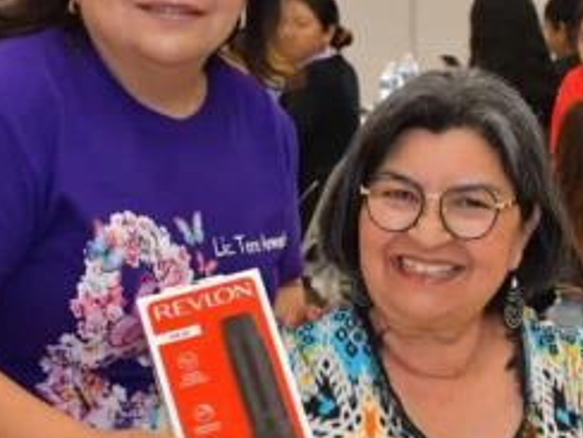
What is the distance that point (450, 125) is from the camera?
1743mm

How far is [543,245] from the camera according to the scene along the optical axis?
1839 millimetres

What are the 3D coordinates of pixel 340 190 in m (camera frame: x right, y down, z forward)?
(0.06, -0.03, 1.82)

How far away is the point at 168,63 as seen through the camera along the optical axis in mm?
1641

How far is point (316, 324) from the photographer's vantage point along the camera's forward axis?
69.2 inches

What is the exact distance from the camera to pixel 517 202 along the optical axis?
176 cm

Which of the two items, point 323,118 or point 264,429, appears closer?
point 264,429

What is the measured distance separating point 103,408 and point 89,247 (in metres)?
0.18

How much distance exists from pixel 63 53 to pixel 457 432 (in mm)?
582

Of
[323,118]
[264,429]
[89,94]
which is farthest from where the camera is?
[323,118]

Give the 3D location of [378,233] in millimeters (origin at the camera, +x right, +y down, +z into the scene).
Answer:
(96, 16, 1734)

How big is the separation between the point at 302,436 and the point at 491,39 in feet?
14.5

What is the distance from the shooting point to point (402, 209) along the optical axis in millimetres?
1738

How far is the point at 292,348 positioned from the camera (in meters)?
1.73

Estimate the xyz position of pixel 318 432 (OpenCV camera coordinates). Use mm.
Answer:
(30, 226, 1680)

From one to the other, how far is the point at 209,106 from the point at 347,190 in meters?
0.18

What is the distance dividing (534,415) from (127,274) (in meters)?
0.46

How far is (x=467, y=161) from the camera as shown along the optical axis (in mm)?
1736

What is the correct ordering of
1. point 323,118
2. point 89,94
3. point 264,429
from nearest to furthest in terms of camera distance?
point 264,429, point 89,94, point 323,118

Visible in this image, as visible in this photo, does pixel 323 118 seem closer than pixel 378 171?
No

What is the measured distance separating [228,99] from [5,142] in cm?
31

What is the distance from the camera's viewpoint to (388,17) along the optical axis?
38.3ft
